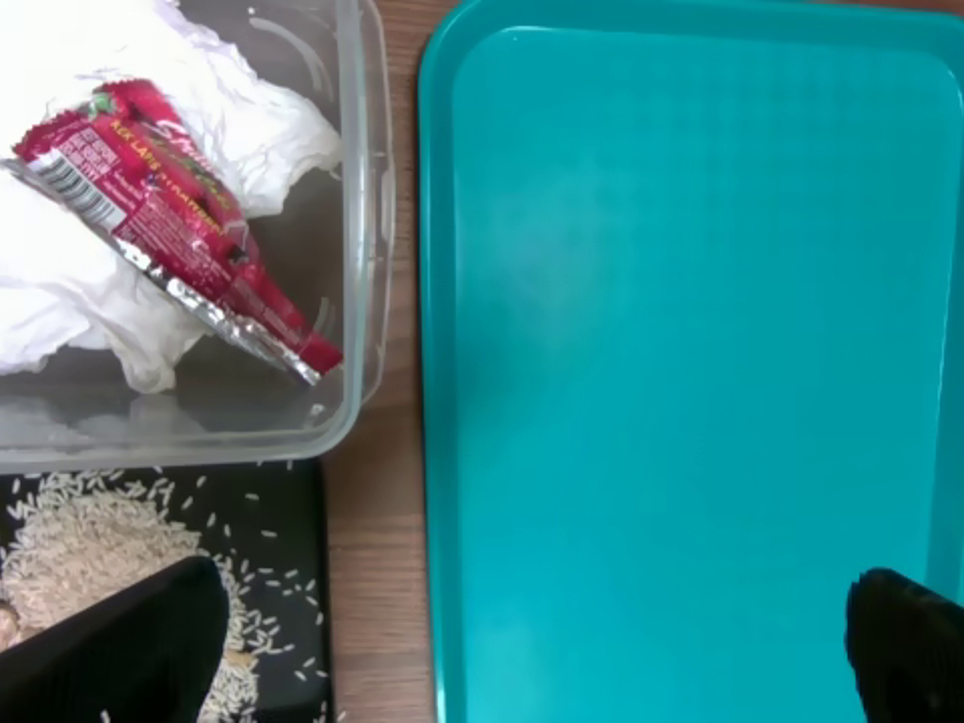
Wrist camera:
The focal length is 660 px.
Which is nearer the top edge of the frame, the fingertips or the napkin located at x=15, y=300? the napkin located at x=15, y=300
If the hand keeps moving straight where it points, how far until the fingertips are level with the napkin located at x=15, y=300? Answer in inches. 6.7 inches
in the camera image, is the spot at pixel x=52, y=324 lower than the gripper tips no
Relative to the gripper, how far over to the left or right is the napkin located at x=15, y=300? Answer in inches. left 8.2 inches
